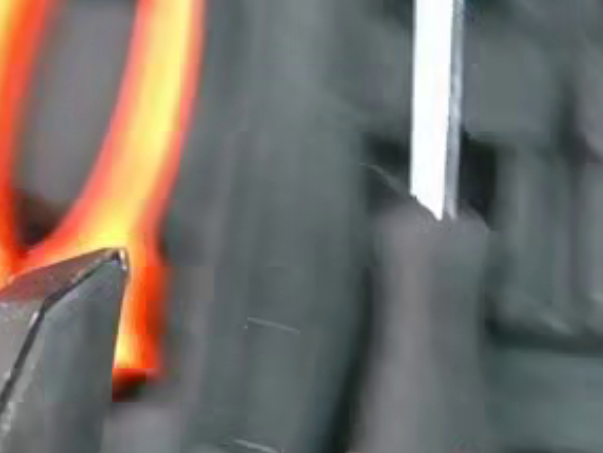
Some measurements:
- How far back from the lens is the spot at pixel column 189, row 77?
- 14.4 cm.
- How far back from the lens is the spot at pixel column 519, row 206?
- 14.1 cm.
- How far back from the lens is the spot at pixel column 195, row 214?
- 13.5 cm.
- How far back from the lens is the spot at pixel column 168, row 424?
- 12.4 cm.
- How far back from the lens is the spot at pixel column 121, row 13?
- 15.8 cm.
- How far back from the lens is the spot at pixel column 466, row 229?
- 13.6 cm.
